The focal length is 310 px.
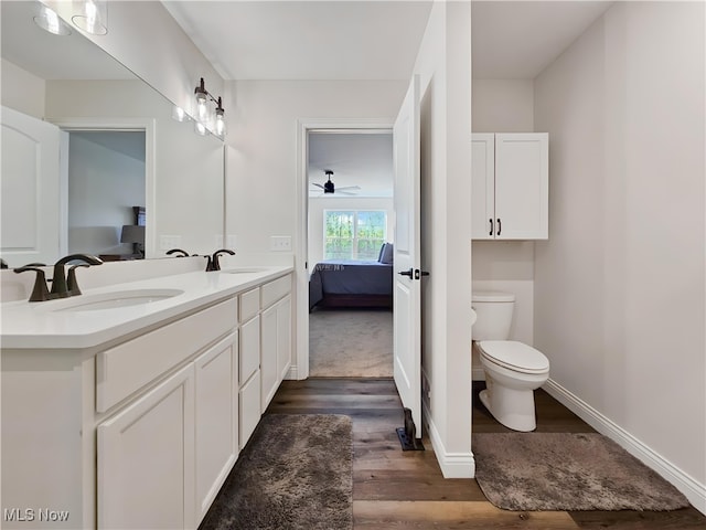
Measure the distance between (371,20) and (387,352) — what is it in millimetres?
2673

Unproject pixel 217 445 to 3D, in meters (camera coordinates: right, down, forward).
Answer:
(-0.50, 0.67, 1.15)

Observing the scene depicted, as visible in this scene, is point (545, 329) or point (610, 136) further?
point (545, 329)

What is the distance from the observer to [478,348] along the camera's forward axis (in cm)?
196

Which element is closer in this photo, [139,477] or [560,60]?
[139,477]

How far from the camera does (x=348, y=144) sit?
4133 mm

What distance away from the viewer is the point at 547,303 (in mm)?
2279

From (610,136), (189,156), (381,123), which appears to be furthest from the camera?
(381,123)

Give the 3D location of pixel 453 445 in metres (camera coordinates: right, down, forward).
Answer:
(0.47, 0.85, 1.45)

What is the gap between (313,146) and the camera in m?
4.23

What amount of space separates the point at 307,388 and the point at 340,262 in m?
3.39

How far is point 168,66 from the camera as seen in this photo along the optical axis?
1848 mm

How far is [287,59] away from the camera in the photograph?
2.22 m

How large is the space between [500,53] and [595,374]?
217cm

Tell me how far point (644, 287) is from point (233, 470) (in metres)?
2.20

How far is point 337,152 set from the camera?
14.8ft

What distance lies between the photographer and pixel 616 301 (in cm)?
172

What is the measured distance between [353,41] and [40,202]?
6.28 feet

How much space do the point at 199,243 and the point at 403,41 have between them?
1.95 m

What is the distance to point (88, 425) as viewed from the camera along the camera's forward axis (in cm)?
61

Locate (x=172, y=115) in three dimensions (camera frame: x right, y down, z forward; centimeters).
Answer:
(-110, -91, 188)

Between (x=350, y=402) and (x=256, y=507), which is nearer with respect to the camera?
(x=256, y=507)

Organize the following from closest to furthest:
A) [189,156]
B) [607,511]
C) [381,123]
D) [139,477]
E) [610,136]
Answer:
1. [139,477]
2. [607,511]
3. [610,136]
4. [189,156]
5. [381,123]
